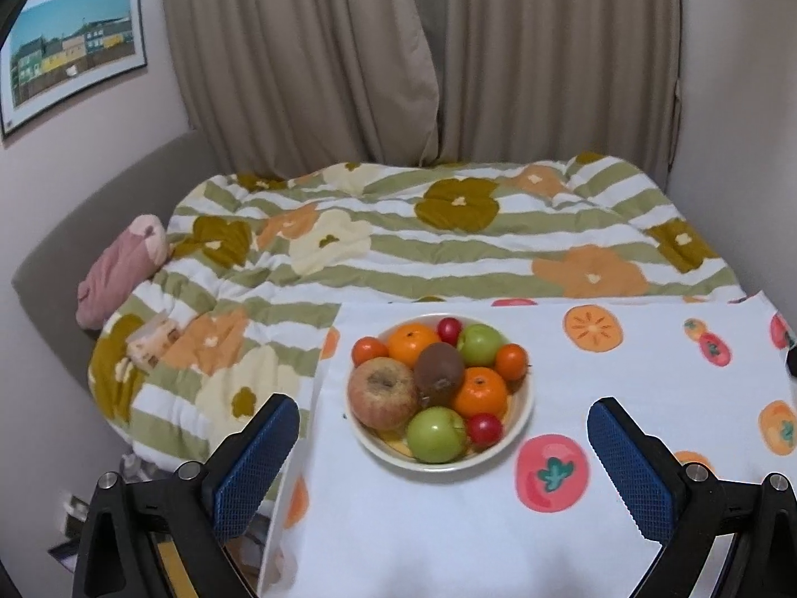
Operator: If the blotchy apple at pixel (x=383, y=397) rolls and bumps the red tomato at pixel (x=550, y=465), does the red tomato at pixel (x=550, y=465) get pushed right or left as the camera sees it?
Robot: right
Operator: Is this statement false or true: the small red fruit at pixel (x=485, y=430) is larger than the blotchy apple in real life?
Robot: false
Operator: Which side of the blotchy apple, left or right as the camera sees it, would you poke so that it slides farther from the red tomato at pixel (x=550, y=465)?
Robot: right
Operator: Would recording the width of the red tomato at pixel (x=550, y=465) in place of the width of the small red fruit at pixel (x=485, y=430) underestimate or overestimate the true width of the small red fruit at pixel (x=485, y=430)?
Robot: overestimate
